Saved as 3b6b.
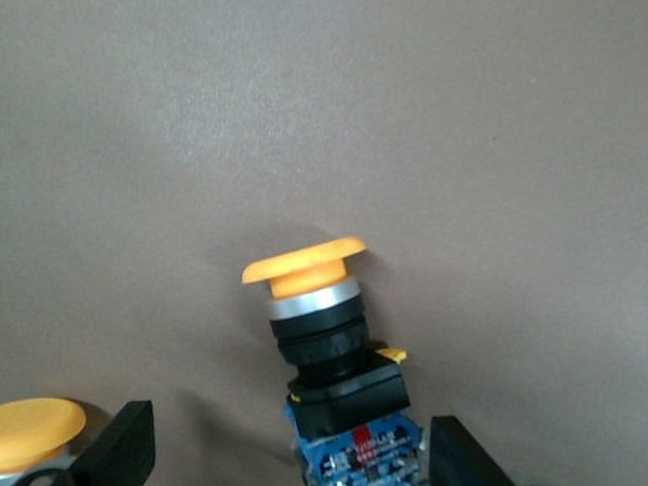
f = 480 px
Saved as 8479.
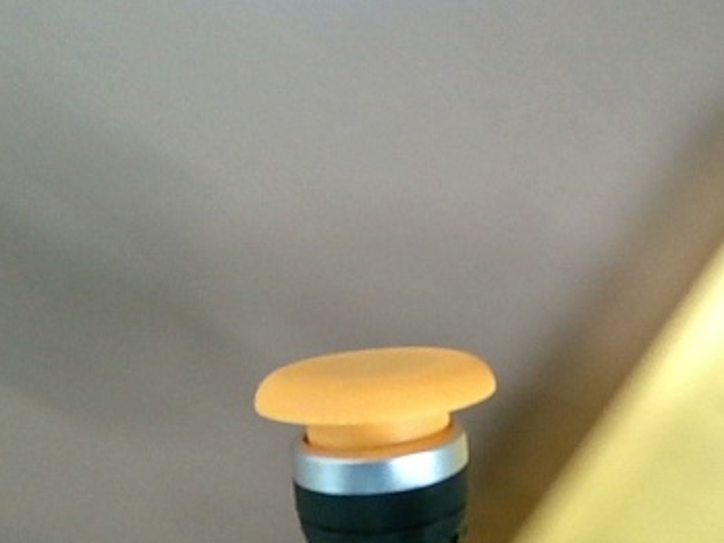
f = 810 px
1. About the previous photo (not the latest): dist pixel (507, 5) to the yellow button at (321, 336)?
12.6 cm
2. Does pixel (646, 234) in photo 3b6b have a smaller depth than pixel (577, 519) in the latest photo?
yep
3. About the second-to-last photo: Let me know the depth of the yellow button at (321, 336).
14.1 cm
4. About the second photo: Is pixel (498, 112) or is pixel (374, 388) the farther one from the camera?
pixel (498, 112)
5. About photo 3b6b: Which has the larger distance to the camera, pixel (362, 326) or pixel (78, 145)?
pixel (78, 145)
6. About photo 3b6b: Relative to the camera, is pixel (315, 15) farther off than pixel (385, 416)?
yep
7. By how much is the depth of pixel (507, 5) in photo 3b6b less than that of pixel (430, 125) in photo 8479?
7.4 cm
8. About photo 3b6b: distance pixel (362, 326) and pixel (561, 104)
9.9 cm
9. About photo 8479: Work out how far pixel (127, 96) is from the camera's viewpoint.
23.2 cm
